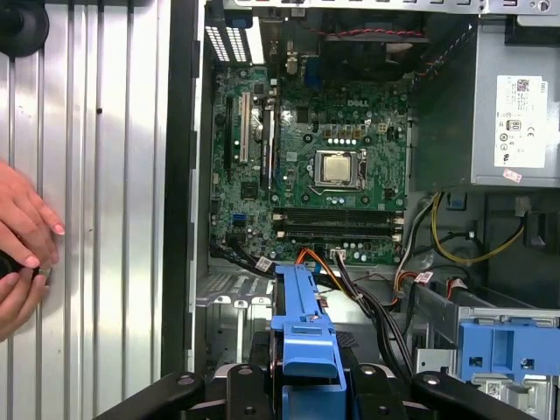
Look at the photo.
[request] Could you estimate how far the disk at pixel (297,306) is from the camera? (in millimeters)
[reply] around 154 mm
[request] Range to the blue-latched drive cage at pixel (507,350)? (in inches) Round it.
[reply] around 11 in
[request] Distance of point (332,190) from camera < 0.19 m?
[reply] no
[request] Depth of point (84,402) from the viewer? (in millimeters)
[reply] around 471 mm
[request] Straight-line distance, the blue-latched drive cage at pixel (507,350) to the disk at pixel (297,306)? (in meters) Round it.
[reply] around 0.24 m
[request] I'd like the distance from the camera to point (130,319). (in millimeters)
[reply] around 467 mm
